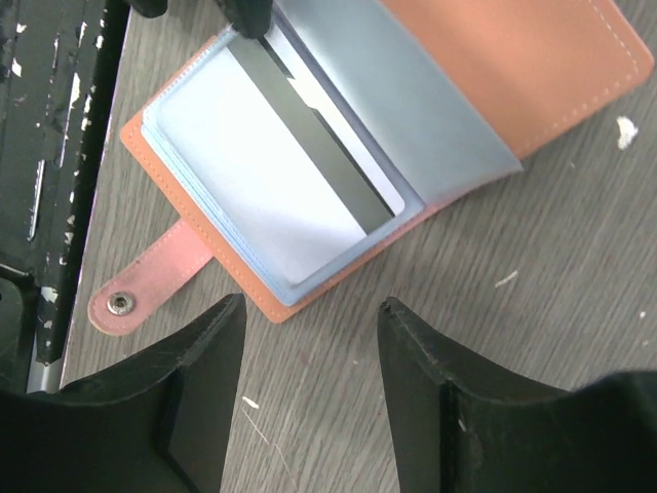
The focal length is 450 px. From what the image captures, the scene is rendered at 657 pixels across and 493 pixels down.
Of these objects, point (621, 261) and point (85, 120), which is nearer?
point (621, 261)

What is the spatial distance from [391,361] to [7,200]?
192 millimetres

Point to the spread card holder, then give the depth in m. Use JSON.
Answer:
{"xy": [544, 62], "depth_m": 0.130}

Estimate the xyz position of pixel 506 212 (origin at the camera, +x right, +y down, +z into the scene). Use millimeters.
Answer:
(67, -13, 168)

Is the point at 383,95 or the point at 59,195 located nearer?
the point at 383,95

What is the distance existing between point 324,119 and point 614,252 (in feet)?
0.38

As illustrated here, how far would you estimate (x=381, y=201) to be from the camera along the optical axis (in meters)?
0.16

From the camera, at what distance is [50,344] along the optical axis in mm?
214

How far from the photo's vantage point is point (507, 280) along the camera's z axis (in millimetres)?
173

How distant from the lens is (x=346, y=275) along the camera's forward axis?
181mm

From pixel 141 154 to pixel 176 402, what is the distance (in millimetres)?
133

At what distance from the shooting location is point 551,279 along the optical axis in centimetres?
17.0

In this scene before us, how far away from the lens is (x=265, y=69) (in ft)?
0.52

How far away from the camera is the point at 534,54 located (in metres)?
0.13

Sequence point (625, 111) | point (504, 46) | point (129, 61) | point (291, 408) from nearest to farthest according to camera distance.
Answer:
point (504, 46) < point (625, 111) < point (129, 61) < point (291, 408)

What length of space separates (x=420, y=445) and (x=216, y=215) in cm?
11.9

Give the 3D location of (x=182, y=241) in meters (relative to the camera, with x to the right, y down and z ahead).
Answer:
(-0.063, -0.002, 0.189)

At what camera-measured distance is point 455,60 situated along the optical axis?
13.8cm
